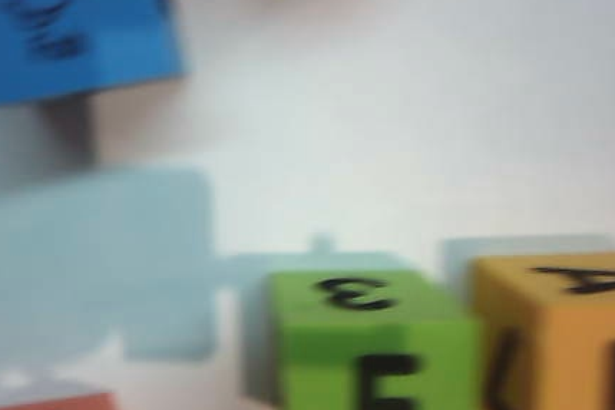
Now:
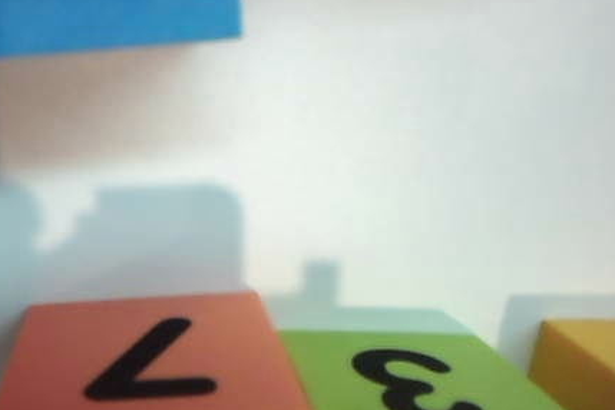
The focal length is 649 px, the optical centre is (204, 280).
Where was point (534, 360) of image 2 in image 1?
[472, 287]
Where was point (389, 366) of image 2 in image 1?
[342, 285]
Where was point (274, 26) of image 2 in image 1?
[240, 64]
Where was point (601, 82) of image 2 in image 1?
[483, 74]
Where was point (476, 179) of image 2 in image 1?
[400, 153]
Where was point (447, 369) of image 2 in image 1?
[384, 285]
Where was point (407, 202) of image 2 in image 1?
[351, 173]
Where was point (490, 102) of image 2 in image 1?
[401, 97]
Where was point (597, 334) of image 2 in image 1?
[511, 260]
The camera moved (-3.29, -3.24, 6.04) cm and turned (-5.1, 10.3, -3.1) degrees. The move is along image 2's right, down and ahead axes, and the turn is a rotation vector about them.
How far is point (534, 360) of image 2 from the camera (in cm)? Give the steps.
In image 1: (472, 287)
Lens distortion: small
Without the rotation = (472, 287) rotated by (5.1, -10.3, 3.1) degrees = (345, 241)
Parallax in x = 345 - 534 = -189 px
Pixels from centre = 345 - 204 = 141 px
Depth = (focal length * move right - pixels from centre * move ahead) / parallax = (649 * (-3.29) - 141 * 6.04) / (-189) = (-2135.21 - 851.64) / (-189) = -2986.85 / (-189) = 15.8 cm
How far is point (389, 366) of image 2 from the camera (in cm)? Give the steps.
In image 1: (342, 285)
Lens distortion: small
Without the rotation = (342, 285) rotated by (5.1, -10.3, 3.1) degrees = (225, 232)
Parallax in x = 225 - 389 = -164 px
Pixels from centre = 225 - 204 = 21 px
Depth = (focal length * move right - pixels from centre * move ahead) / parallax = (649 * (-3.29) - 21 * 6.04) / (-164) = (-2135.21 - 126.84) / (-164) = -2262.05 / (-164) = 13.8 cm
